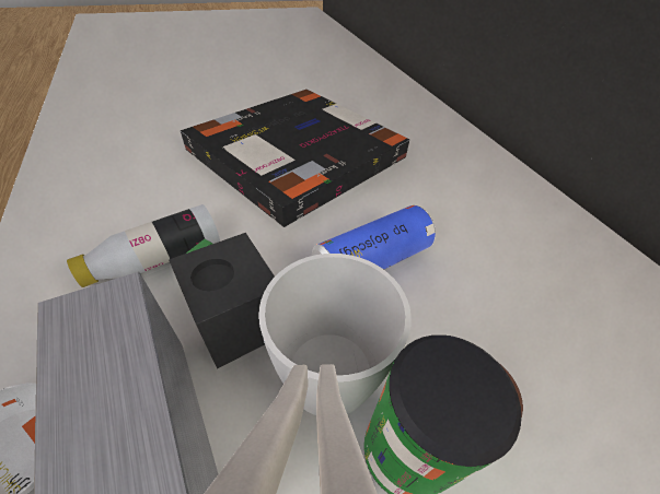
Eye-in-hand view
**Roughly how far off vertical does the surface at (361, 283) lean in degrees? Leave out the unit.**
4

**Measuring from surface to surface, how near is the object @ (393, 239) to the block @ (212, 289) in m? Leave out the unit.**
0.058

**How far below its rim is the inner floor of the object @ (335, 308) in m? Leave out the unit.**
0.095

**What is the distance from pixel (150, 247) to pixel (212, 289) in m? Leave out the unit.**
0.114

